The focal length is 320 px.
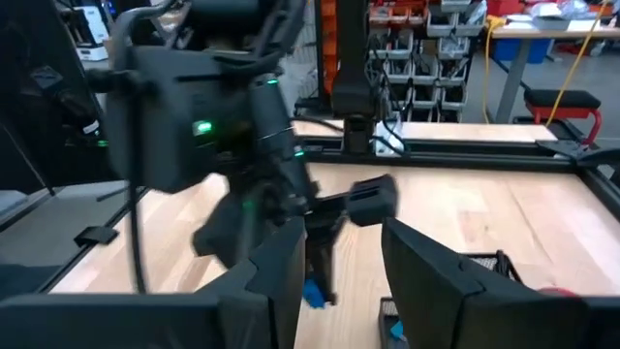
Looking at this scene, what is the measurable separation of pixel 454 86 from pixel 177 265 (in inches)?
80.81

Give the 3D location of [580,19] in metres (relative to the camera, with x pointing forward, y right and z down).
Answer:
(1.732, 1.500, -0.870)

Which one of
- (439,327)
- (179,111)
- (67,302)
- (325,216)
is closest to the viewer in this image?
(67,302)

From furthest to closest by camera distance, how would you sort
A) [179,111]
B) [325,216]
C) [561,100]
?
[561,100], [325,216], [179,111]

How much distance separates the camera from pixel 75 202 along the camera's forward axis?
191.5 centimetres

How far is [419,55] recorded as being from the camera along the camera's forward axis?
1.97m

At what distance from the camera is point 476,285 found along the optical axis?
0.06 metres

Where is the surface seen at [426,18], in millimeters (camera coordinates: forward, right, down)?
(1812, 669, -914)

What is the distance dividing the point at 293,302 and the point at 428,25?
206.5 centimetres

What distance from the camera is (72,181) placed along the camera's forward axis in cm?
202.4

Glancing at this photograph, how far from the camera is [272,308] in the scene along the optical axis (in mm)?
58

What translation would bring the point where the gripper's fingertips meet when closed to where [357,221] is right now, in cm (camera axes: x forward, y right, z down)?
(10.6, 2.1, 1.3)

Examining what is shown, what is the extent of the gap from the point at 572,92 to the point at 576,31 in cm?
46.0

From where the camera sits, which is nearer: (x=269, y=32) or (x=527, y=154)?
(x=269, y=32)

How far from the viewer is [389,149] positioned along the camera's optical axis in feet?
1.86

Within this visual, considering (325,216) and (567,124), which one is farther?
(567,124)

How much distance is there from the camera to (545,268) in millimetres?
368

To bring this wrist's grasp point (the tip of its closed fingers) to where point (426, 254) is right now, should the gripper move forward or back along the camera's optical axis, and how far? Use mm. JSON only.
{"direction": "back", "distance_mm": 33}

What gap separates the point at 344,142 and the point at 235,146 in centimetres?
38.9

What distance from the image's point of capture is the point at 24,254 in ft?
5.12

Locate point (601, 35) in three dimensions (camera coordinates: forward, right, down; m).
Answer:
(1.627, 1.513, -0.735)

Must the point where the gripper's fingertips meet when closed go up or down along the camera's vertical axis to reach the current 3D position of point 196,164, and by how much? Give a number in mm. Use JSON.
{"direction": "up", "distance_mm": 25}

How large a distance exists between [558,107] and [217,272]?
7.297ft

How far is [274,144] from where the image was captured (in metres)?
0.23

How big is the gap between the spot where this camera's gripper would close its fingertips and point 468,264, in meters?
0.05

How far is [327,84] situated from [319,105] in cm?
19.2

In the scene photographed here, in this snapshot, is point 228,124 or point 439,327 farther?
point 228,124
